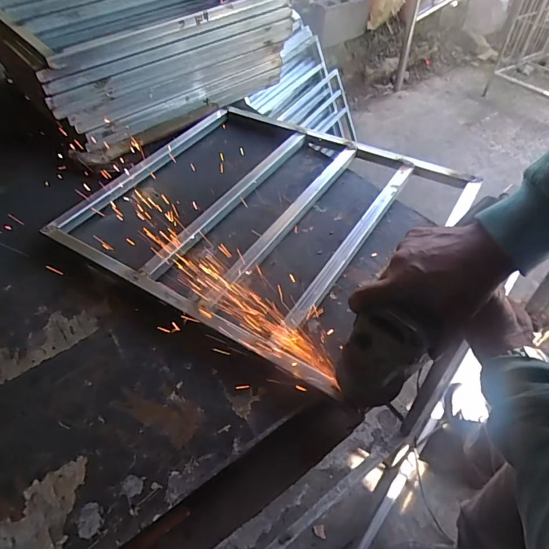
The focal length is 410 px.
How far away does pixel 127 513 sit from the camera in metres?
0.40

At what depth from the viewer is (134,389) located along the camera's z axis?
1.610 feet

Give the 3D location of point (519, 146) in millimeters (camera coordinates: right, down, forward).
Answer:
(1244, -649, 2091)

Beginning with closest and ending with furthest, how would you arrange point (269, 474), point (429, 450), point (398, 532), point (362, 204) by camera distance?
point (269, 474) < point (362, 204) < point (398, 532) < point (429, 450)

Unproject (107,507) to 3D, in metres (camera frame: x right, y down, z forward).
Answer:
(-0.163, 0.228, 0.402)

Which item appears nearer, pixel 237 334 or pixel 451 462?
pixel 237 334

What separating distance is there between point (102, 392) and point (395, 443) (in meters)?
0.71

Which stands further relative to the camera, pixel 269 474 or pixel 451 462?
pixel 451 462

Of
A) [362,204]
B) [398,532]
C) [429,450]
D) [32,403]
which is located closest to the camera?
[32,403]

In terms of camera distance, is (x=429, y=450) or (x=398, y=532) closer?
(x=398, y=532)

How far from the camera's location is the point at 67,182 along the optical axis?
73.3cm

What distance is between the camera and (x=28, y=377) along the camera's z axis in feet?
1.65

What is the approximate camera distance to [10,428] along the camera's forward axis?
0.46 m

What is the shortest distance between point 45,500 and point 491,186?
2.03 metres

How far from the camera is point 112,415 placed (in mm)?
467

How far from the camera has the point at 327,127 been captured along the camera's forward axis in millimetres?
2014

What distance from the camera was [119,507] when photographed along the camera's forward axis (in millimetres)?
402

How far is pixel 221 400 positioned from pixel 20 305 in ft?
1.09

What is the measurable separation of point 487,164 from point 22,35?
78.50 inches

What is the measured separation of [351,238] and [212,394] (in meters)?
0.30

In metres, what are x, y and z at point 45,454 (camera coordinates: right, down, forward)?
(-0.244, 0.192, 0.439)

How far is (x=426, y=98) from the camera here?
2492 millimetres

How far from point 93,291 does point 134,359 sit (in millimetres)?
139
